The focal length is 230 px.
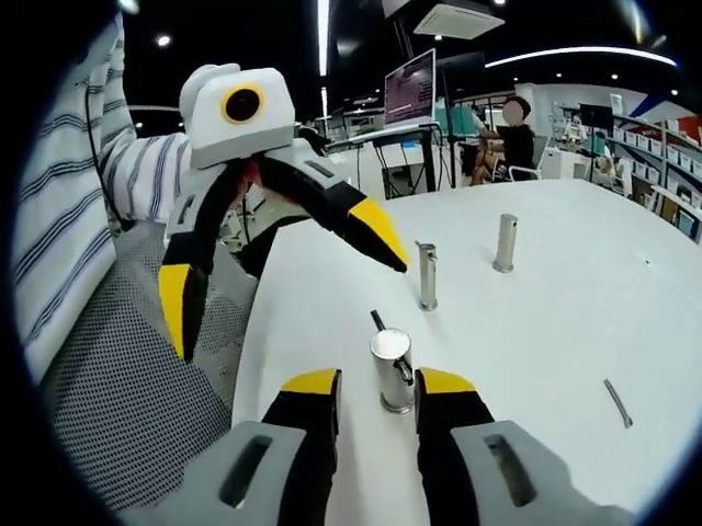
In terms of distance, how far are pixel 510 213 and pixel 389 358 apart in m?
0.408

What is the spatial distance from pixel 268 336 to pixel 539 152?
7.891 feet

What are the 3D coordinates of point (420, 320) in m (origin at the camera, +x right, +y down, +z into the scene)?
(0.048, 0.046, 0.198)

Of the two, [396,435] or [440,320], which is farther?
[440,320]

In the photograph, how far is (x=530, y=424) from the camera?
9.3cm

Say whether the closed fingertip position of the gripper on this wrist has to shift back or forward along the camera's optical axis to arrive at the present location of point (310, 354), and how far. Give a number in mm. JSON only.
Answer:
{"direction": "forward", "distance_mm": 58}

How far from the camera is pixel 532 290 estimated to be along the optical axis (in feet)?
0.640

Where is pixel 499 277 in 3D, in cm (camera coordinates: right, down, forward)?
(14.6, 1.0, 22.5)

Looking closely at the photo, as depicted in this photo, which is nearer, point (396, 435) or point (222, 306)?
point (396, 435)

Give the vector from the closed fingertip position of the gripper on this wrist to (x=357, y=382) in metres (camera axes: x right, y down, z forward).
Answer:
(-0.010, 0.021, 0.029)

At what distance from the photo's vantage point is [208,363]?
17.3 centimetres

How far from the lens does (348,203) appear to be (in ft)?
0.443

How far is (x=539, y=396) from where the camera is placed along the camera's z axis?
0.352ft

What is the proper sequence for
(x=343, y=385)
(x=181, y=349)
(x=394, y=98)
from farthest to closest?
(x=394, y=98), (x=343, y=385), (x=181, y=349)

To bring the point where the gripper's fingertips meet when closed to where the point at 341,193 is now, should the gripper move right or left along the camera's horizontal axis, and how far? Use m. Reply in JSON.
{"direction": "left", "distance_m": 0.019}

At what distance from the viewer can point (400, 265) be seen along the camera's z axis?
0.426 feet

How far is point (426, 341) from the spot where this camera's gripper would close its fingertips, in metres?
0.067

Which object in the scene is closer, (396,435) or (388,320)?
(396,435)

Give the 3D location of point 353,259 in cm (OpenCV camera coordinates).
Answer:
(-1.6, -1.2, 31.4)

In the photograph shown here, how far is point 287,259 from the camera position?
0.350m

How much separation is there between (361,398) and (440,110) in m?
2.009

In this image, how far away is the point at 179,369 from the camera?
138 millimetres

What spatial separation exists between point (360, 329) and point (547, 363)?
16.3 centimetres

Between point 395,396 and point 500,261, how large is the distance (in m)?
0.191

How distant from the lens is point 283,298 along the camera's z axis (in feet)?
0.854

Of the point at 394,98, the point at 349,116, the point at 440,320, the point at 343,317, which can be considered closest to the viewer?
the point at 440,320

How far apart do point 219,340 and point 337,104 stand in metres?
5.582
